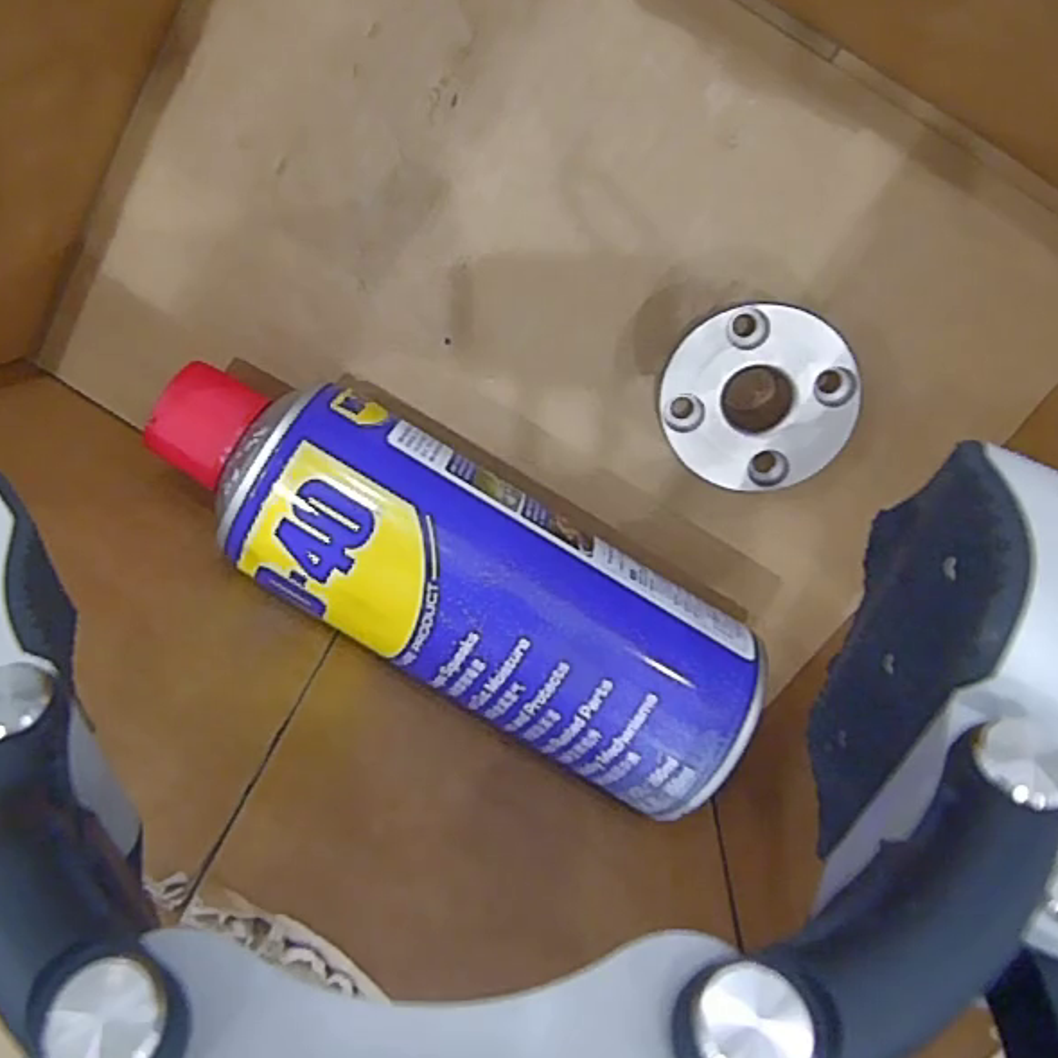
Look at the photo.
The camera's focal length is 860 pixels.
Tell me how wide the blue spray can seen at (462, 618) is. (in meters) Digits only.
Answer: 0.061
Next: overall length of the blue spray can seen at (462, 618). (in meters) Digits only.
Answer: 0.193
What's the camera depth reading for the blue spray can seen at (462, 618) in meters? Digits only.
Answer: 0.234
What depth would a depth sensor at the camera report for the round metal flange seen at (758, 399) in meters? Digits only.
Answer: 0.247
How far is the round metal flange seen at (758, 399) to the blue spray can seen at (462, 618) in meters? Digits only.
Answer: 0.106
